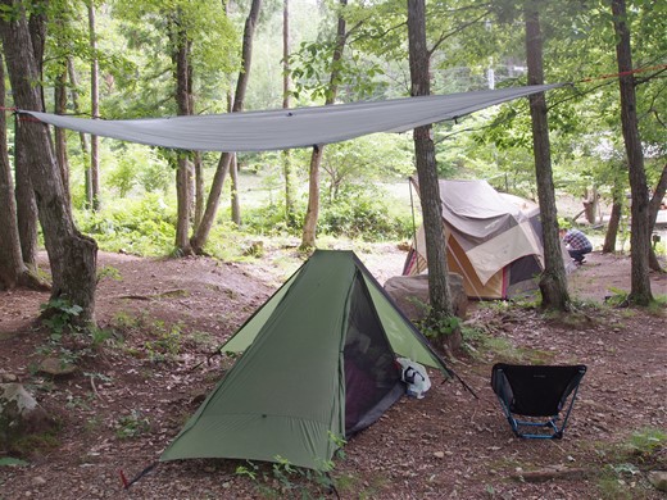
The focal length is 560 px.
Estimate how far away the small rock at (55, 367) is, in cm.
389.6
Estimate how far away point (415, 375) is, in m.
4.121
